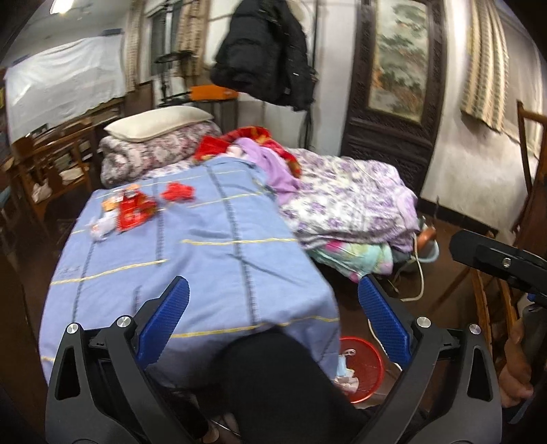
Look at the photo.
measured depth of pixel 219,258: 0.313 m
pixel 255,89 distance from lens: 0.913 m
larger camera distance pixel 186,223 or pixel 312,229: pixel 312,229
3D dist pixel 255,89 to pixel 334,228: 0.787 m
